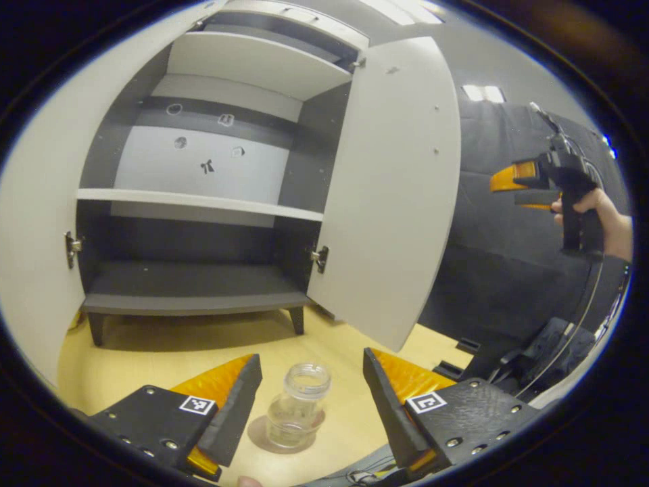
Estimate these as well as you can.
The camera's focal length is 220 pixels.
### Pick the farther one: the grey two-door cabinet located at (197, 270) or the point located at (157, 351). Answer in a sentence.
Between the grey two-door cabinet located at (197, 270) and the point located at (157, 351), the greater distance from the camera belongs to the grey two-door cabinet.

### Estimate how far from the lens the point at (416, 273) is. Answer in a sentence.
The point at (416, 273) has a depth from the camera of 29 cm.

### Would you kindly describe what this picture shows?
A wide-angle view shows an open white and dark grey cabinet with shelves, a clear jar between two black and orange gripper jaws in front of it, and a hand holding another gripper on the right.

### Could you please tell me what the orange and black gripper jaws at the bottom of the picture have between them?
A clear, empty-looking jar is between the two gripper jaws.

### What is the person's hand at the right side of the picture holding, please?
A black and orange gripper device

